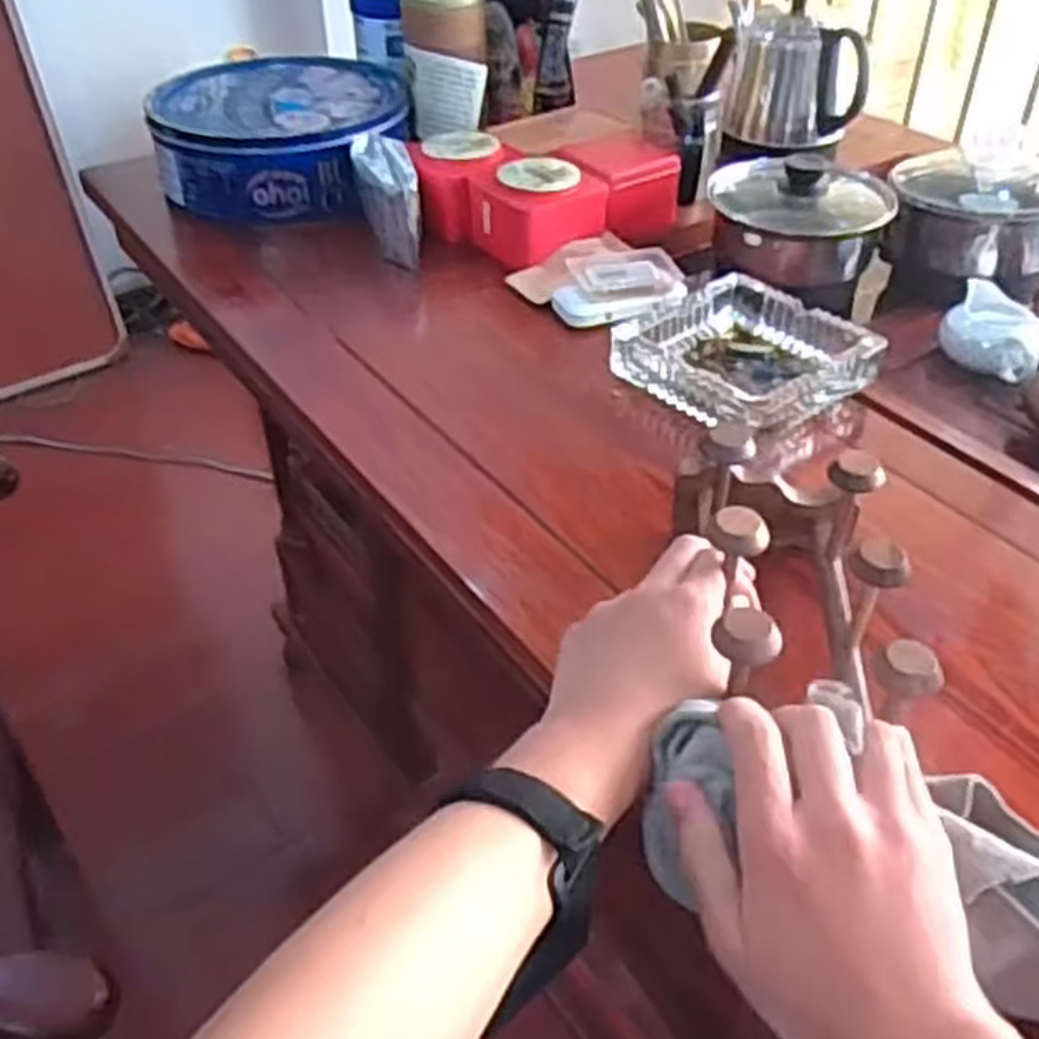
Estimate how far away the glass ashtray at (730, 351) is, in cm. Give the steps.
Edges: (609, 366), (885, 341)
Physical size ≈ 20.4 cm
Apparent size = √((885 − 609)² + (366 − 341)²) = 277 px
Focal length ≈ 1020 px
Distance = focal length × physical size / apparent size = 1020 × 20.4 / 277 = 75.1 cm
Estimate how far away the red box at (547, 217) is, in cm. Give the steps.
Edges: (470, 214), (606, 214)
Physical size ≈ 11.9 cm
Apparent size = 606 − 470 = 136 px
Distance = focal length × physical size / apparent size = 1020 × 11.9 / 136 = 89.2 cm
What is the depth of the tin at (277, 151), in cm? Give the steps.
Edges: (154, 151), (410, 123)
Physical size ≈ 25.1 cm
Apparent size = √((410 − 154)² + (151 − 123)²) = 258 px
Distance = focal length × physical size / apparent size = 1020 × 25.1 / 258 = 99.2 cm
